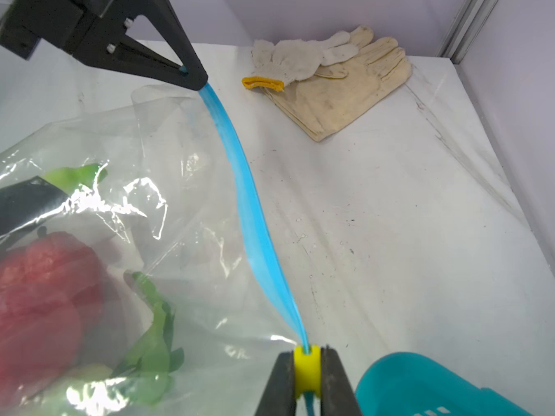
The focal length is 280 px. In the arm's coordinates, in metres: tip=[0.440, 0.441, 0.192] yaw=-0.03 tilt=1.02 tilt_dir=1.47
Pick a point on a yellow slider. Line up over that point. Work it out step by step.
Yellow slider: at (307, 374)
Spot straight below the gripper: (301, 364)
Gap right in the picture ≈ 0.001 m
Gap up in the picture ≈ -0.003 m
Picture right, in the arm's axes = (cos(yaw), sin(yaw)) = (cos(-0.03), sin(-0.03)) = (1.000, -0.030)
Picture up, in the arm's axes = (-sin(yaw), cos(yaw)) = (0.030, 1.000)
Move = gap right × picture right + gap up × picture up = 0.001 × (1.000, -0.030) + (-0.003) × (0.030, 1.000) = (0.001, -0.003) m
Target = tip + move = (0.440, 0.441) + (0.001, -0.003) = (0.441, 0.438) m
Distance to move = √(0.001² + (-0.003)²) = 0.003 m
Already lined up (within 0.02 m)? 0.003 < 0.02, so yes
